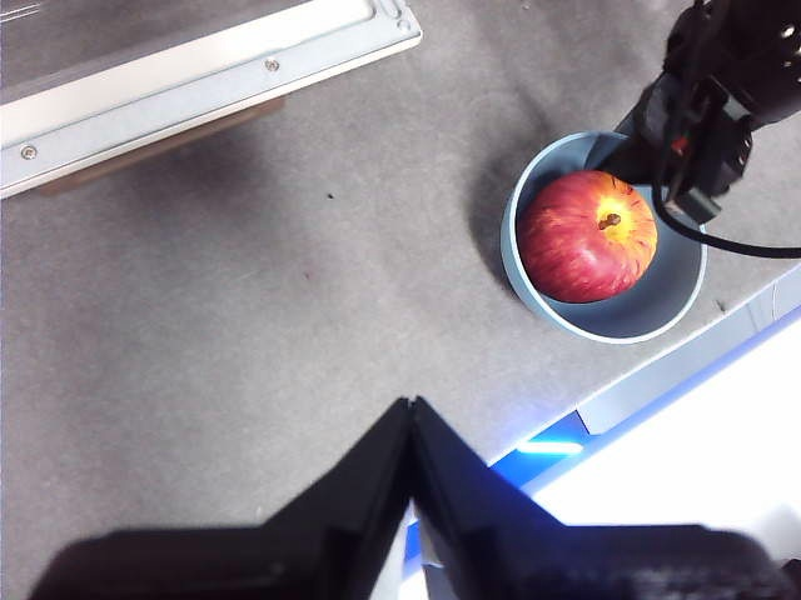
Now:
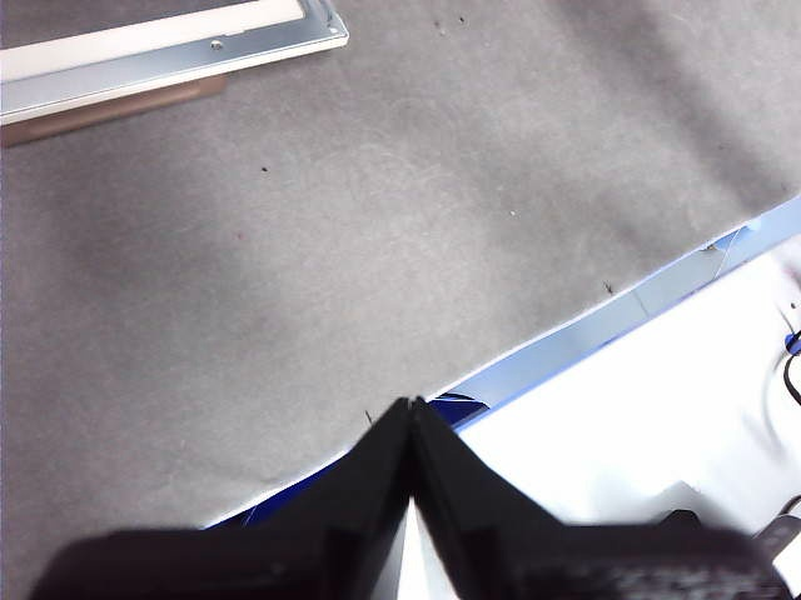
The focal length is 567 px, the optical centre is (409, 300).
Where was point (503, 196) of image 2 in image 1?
hidden
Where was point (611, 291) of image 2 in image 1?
[723, 309]
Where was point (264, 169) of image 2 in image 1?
[330, 196]
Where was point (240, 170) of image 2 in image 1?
[304, 199]
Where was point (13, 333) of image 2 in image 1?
[79, 402]
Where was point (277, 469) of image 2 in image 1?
hidden
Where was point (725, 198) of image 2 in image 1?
out of view
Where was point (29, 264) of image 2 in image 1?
[89, 325]
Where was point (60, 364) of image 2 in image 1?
[130, 433]
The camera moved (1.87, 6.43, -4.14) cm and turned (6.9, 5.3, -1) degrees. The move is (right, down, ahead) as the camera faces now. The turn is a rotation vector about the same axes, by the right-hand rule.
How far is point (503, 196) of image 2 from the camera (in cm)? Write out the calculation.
In image 1: hidden, so can't triangulate
Depth: about 43.2 cm
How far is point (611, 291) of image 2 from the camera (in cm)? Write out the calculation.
In image 1: (723, 309)
Lens distortion: small
With the camera's turn undone = (723, 309) rotated by (-6.9, -5.3, 1) degrees = (659, 381)
Parallax in y = 381 - 291 = 90 px
Pixels from centre = 381 - 300 = 81 px
Depth = (focal length * move down - pixels from centre * move ahead) / parallax = (567 * 6.43 - 81 * (-4.14)) / 90 = (3645.81 - (-335.34)) / 90 = 3981.15 / 90 = 44.2 cm
